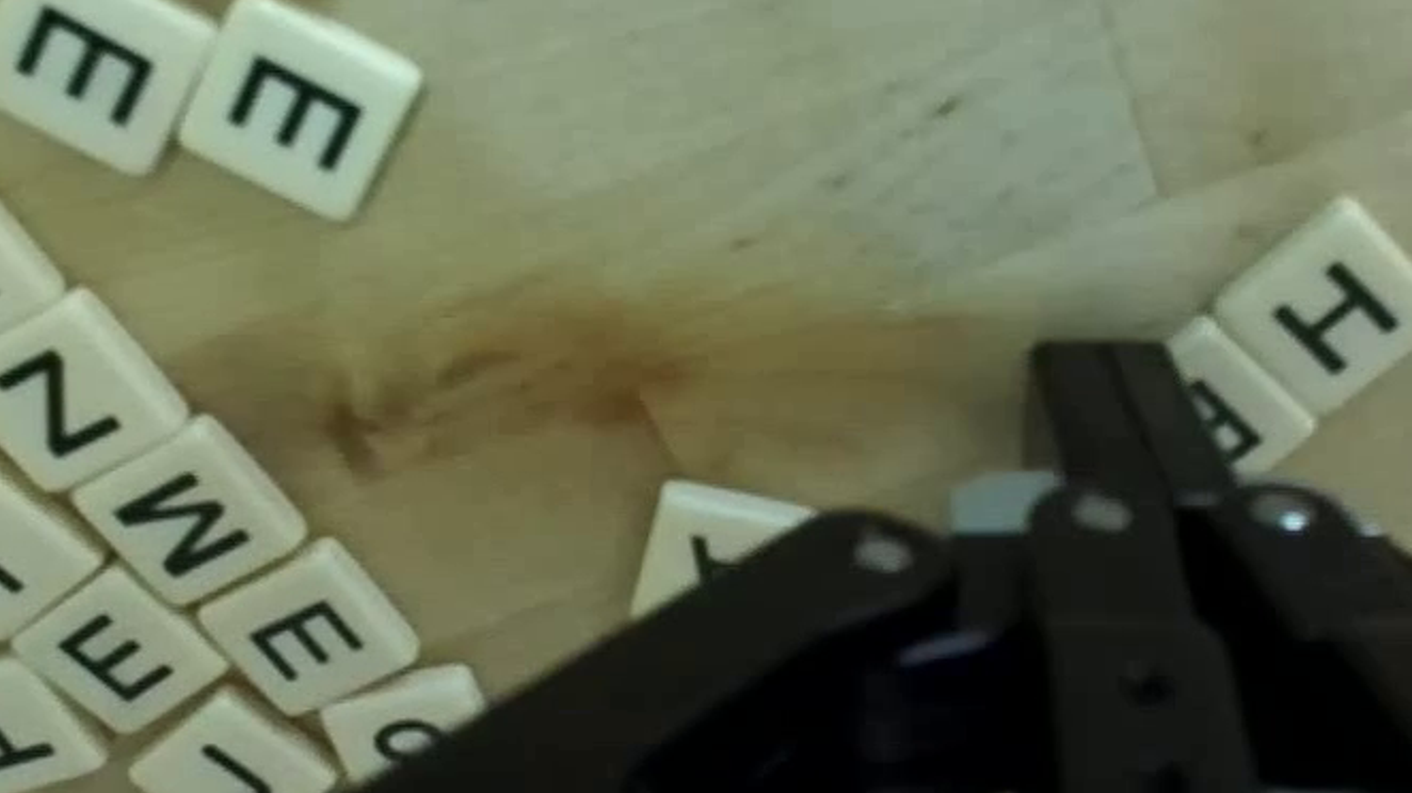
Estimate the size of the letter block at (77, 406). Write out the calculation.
True size ≈ 1.8 cm
Edges: (11, 329), (122, 458)
Apparent size = √((122 - 11)² + (458 - 329)²) = 170 px
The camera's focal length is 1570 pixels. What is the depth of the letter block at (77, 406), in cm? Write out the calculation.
Depth = focal length × true size / apparent size = 1570 × 1.8 / 170 = 16.6 cm
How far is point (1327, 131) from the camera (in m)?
0.16
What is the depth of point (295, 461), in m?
0.18
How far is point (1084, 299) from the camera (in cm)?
17.0
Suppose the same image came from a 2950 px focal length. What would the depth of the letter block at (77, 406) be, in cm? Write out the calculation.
Depth = focal length × true size / apparent size = 2950 × 1.8 / 170 = 31.2 cm
